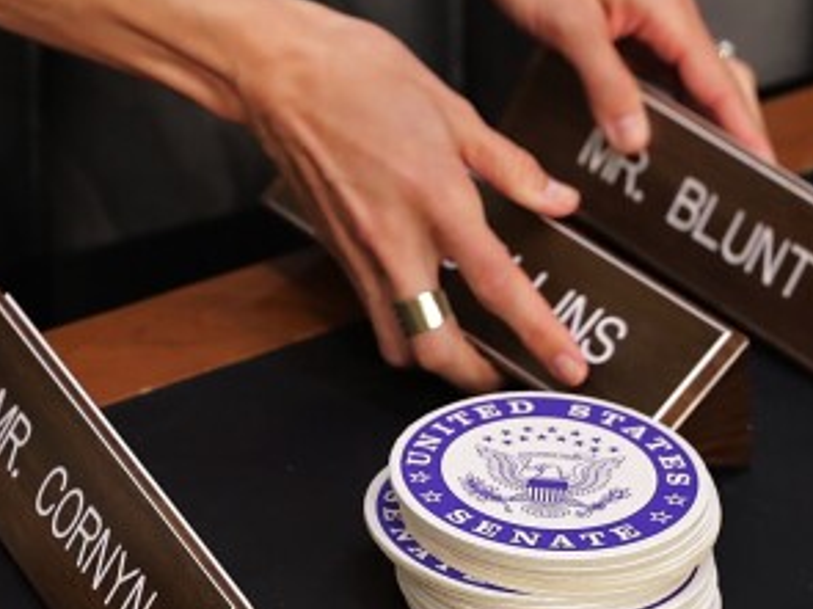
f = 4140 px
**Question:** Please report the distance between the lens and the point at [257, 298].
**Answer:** 150cm

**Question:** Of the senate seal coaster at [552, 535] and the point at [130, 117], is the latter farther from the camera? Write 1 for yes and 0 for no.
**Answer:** 1

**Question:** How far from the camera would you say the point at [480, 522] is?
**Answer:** 125cm

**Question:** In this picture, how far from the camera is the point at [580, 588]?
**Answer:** 123cm

